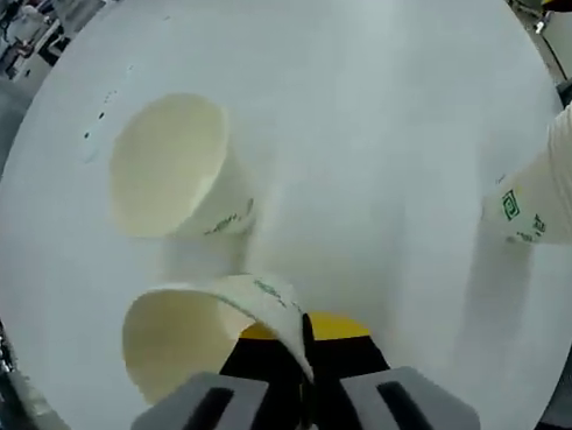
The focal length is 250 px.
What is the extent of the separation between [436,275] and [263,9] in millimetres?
336

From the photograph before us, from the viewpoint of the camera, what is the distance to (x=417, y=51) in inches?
7.06

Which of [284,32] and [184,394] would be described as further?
[284,32]

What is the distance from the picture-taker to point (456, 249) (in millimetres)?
141

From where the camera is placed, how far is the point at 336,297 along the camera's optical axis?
15.0 centimetres

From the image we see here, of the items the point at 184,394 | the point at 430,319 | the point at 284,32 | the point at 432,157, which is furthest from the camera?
the point at 284,32

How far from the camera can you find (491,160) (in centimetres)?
14.7

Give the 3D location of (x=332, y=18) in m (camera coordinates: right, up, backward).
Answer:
(0.049, 0.218, -0.206)

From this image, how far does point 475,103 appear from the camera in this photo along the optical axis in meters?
0.159

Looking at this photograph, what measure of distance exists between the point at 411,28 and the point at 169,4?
0.417 meters

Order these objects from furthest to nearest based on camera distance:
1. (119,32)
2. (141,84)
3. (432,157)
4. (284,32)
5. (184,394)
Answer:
(119,32) → (141,84) → (284,32) → (432,157) → (184,394)

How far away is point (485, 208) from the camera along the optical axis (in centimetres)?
14.2

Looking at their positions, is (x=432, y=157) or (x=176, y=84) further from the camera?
(x=176, y=84)

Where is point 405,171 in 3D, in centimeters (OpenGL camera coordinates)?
(8.5, 3.0, -15.9)

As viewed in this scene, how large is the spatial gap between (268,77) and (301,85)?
3.3cm

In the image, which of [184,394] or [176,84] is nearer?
[184,394]

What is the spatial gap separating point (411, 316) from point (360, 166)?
0.362 ft

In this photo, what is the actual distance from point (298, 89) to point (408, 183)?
0.117 m

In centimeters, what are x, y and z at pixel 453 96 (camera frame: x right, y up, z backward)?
(15.0, 10.4, -16.4)

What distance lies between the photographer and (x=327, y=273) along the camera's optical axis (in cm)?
15.4

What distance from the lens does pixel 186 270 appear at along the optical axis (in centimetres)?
17.0

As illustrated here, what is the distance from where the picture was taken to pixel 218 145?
92 millimetres

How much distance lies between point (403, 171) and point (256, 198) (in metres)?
0.106
